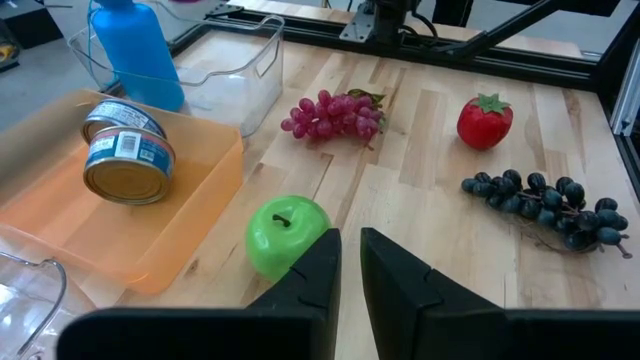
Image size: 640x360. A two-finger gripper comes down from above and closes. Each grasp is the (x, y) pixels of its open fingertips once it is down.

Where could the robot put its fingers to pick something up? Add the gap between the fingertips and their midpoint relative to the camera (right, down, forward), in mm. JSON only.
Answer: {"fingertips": [[451, 114], [515, 136]], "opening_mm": 83, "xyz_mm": [210, -76, 422]}

